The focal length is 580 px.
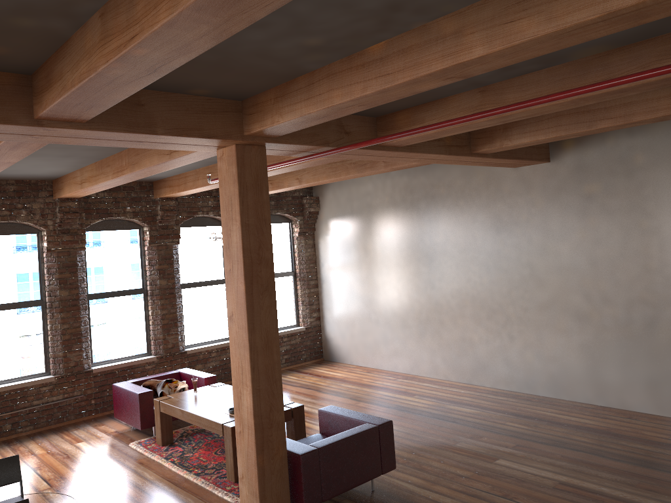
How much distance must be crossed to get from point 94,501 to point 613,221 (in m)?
6.37

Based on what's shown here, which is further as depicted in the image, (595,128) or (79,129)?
(595,128)

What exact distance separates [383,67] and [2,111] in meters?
2.21

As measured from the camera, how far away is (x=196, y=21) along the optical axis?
215cm

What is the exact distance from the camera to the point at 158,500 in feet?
17.5

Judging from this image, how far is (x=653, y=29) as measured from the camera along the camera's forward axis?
11.3ft

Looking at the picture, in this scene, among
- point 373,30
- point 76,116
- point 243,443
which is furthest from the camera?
point 243,443

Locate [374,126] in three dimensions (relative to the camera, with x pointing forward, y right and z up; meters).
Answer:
(5.39, 0.36, 0.92)

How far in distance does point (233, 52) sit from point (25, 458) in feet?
19.3

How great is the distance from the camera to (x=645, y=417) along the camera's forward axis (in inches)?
261

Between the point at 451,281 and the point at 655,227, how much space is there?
2.99 metres

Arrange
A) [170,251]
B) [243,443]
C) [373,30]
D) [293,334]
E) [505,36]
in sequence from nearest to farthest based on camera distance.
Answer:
[505,36]
[373,30]
[243,443]
[170,251]
[293,334]

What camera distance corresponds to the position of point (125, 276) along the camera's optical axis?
29.2 feet

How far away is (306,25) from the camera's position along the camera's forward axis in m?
2.99

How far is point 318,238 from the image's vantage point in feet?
36.5

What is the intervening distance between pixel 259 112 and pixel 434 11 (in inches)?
68.0

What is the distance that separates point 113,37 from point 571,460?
17.7 ft

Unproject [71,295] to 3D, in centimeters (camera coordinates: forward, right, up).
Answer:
(818, -373, -99)

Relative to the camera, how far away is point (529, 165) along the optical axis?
7728mm

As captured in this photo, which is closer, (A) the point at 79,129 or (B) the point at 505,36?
(B) the point at 505,36

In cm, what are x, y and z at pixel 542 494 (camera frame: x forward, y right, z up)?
(493, 175, -229)

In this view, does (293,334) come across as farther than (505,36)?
Yes

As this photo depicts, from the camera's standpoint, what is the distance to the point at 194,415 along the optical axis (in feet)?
20.1
